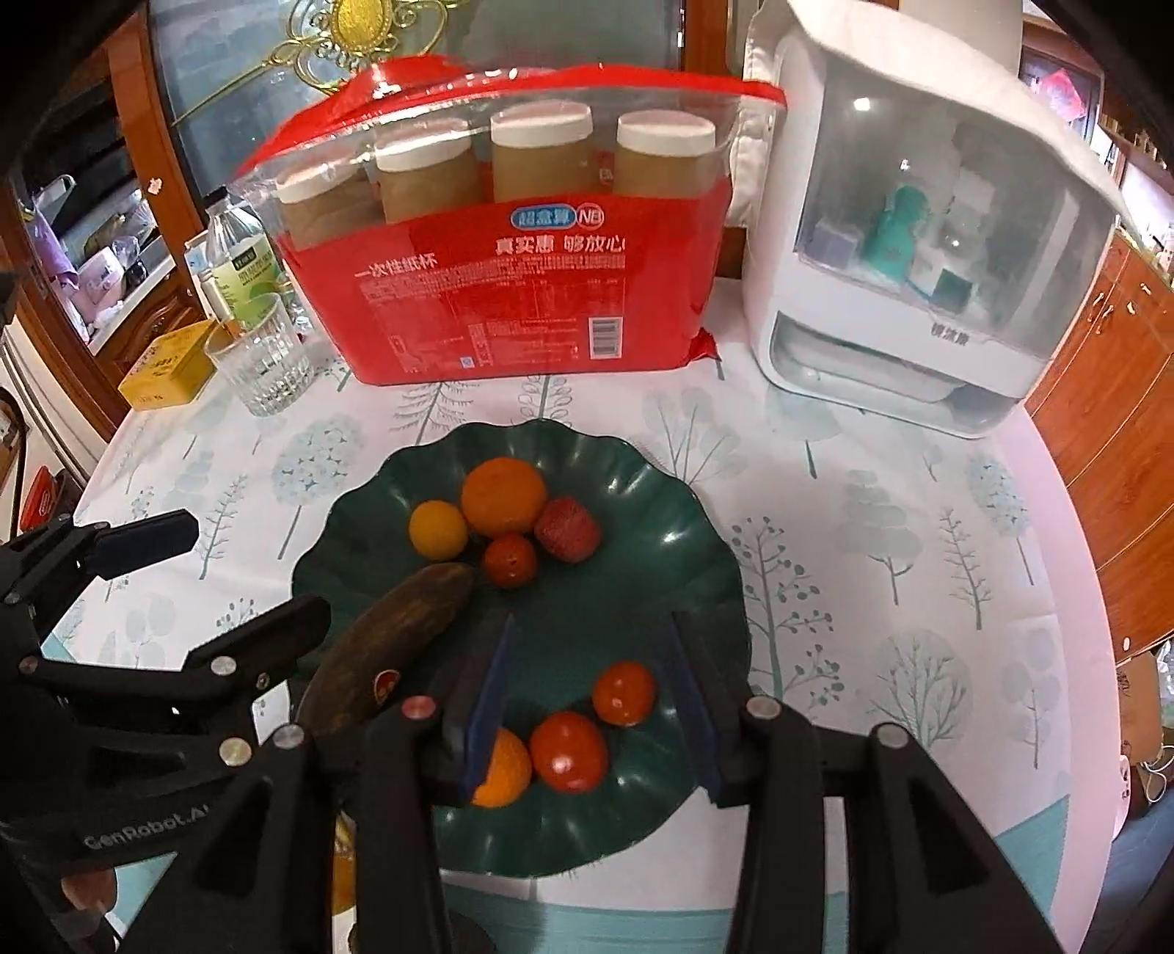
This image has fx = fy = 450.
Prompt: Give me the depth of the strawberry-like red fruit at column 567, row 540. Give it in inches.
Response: 8.6 in

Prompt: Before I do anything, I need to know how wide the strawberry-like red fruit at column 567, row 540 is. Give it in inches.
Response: 1.3 in

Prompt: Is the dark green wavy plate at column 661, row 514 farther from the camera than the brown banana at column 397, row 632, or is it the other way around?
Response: The dark green wavy plate

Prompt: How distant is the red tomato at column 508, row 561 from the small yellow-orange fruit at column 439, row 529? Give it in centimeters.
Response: 4.3 cm

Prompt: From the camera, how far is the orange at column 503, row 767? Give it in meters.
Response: 0.155 m

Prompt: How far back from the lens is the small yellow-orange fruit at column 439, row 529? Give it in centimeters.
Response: 22.3 cm

